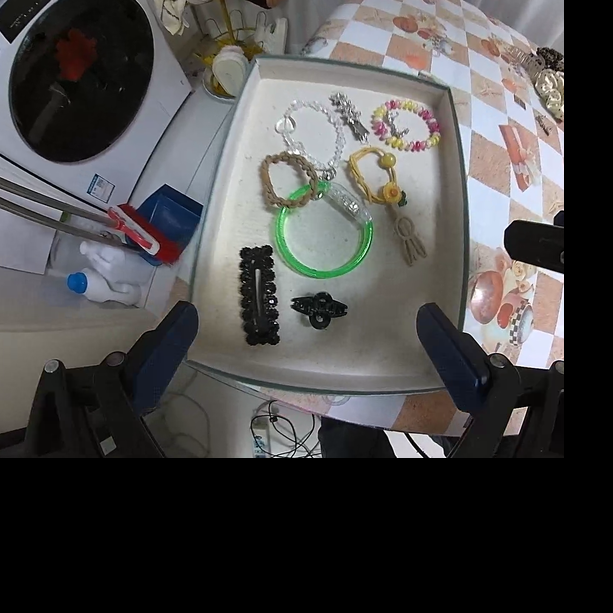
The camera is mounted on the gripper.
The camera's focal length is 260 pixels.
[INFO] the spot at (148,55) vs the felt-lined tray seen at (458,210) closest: felt-lined tray seen at (458,210)
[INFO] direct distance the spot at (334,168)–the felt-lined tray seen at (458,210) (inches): 5
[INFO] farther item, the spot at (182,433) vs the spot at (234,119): spot at (182,433)
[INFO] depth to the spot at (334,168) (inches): 9
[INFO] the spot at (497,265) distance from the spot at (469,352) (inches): 8
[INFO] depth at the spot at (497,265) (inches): 8
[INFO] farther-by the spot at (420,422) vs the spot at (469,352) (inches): 4
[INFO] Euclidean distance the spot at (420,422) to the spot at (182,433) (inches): 35
